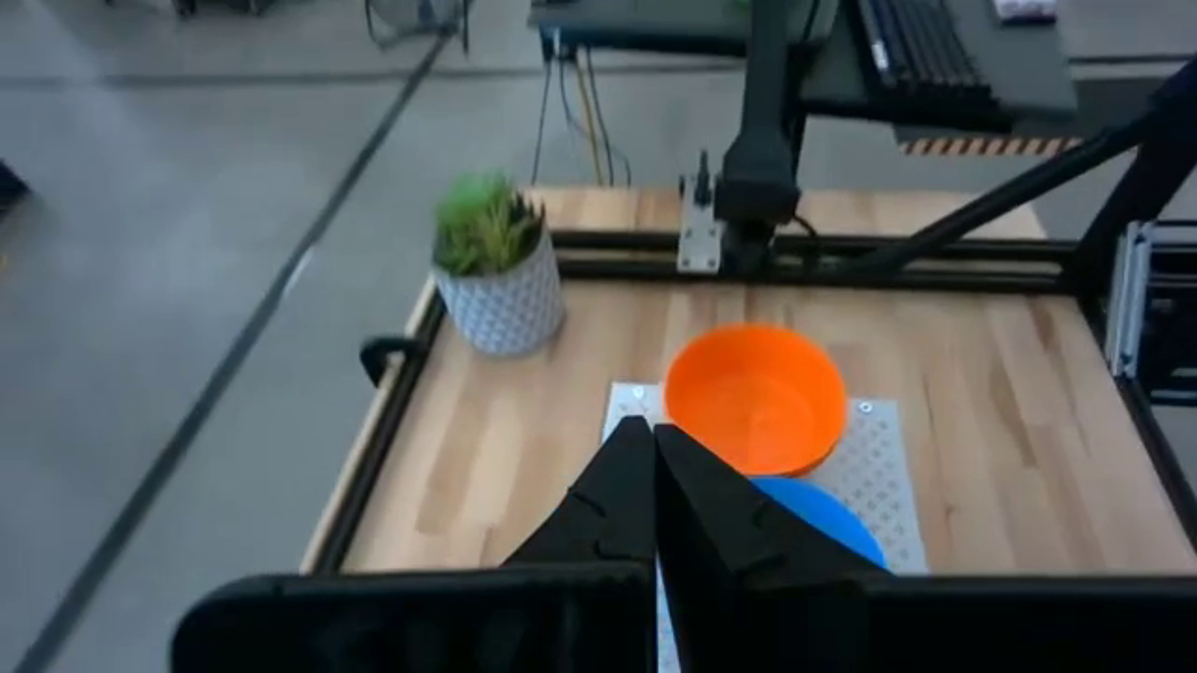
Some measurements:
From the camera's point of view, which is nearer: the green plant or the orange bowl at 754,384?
the orange bowl
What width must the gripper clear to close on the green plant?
10.6 cm
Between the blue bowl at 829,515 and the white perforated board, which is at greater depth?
the white perforated board
